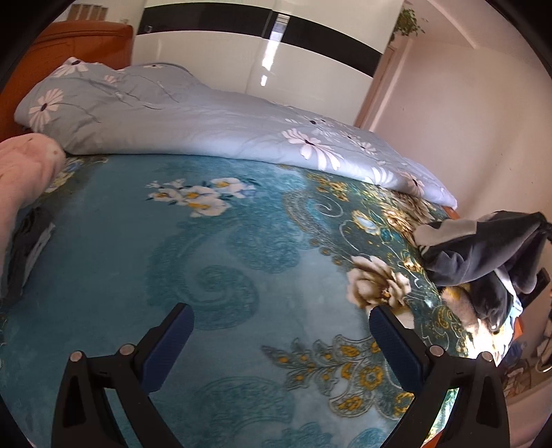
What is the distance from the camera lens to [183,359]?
0.19m

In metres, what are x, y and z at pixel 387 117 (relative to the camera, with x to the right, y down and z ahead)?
(1.715, -1.979, 2.625)

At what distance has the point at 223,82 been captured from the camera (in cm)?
129.3

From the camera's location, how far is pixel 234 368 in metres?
0.20

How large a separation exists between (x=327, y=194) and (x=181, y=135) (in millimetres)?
422

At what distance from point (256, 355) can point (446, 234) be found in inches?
20.68

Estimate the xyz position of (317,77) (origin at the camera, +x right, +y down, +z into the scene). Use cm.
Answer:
(31.6, -138.6, 136.3)

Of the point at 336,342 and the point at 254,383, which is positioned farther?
the point at 336,342

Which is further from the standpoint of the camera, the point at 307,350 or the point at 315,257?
the point at 315,257

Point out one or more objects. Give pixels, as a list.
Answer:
- dark garment (483, 255)

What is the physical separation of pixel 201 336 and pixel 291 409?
13.2 cm

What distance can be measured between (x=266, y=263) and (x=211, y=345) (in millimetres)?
149

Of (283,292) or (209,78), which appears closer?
(283,292)

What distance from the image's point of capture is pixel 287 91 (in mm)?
1438

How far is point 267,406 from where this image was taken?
175 millimetres

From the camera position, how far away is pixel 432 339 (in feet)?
0.90

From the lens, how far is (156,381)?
2.45 inches

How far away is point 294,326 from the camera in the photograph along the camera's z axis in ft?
0.83
